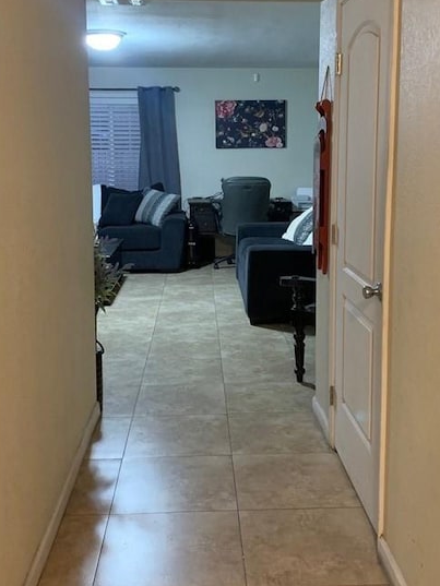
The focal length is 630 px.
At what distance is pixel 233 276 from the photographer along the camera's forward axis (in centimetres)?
674

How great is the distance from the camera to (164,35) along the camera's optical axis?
5.47 meters

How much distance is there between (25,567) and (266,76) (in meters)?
6.69

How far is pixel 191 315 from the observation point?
524 centimetres

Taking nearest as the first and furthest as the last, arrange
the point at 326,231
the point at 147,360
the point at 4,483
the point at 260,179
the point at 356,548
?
1. the point at 4,483
2. the point at 356,548
3. the point at 326,231
4. the point at 147,360
5. the point at 260,179

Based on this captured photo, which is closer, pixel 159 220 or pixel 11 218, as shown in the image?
pixel 11 218

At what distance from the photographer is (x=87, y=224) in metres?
2.99

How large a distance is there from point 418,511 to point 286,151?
6.44m

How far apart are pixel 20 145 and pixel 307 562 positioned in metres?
1.62

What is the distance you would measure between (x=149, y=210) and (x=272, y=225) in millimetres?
1567

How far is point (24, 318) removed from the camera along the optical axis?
1.91m

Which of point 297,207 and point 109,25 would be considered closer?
point 109,25

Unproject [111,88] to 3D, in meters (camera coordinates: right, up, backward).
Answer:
(-1.32, 2.50, -7.58)

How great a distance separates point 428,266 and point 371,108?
74 centimetres

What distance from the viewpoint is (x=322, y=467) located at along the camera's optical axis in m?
2.79

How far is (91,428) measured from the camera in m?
3.10

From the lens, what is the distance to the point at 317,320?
3.19 m

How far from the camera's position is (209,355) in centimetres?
426

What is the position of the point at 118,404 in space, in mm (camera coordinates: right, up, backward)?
(-542, -588, -3482)

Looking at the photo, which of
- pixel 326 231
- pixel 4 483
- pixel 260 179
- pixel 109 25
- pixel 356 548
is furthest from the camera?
pixel 260 179

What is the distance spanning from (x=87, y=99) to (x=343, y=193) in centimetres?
129

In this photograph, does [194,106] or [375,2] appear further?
[194,106]

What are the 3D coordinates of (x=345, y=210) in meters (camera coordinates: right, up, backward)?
(0.51, 0.34, -2.53)
